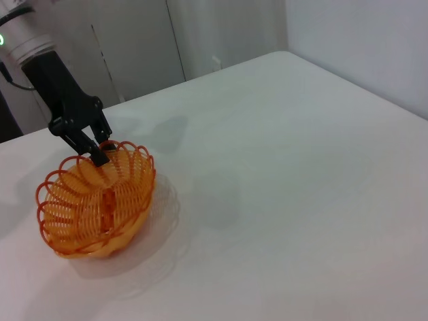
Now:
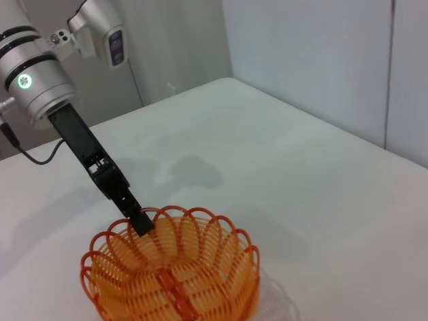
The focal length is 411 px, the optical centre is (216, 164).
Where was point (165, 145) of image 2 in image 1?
[216, 121]
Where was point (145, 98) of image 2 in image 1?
[187, 73]
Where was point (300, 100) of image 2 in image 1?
[364, 78]
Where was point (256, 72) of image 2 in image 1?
[315, 45]
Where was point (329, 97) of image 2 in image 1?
[401, 75]
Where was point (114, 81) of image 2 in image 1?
[158, 53]
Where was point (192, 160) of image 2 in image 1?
[245, 138]
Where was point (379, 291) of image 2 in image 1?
out of view
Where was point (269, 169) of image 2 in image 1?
[330, 151]
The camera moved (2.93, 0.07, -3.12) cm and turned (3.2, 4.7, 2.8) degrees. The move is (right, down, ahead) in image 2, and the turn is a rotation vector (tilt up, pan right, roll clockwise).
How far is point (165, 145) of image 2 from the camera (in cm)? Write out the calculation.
In image 1: (216, 121)
Lens distortion: small
Without the rotation = (216, 121) rotated by (-3.2, -4.7, -2.8) degrees = (181, 145)
Shift in x = 181 - 165 = 16 px
Pixels from centre = 181 - 216 = -35 px
Depth = (focal length * move right - pixels from centre * move ahead) / shift = (411 * 2.93 - (-35) * (-3.12)) / 16 = (1204.23 - 109.2) / 16 = 1095.03 / 16 = 68.4 cm
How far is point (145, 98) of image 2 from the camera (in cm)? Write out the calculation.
In image 1: (187, 73)
Lens distortion: small
Without the rotation = (187, 73) rotated by (-3.2, -4.7, -2.8) degrees = (149, 98)
Shift in x = 149 - 145 = 4 px, too small to triangulate
Depth ~ 188.0 cm
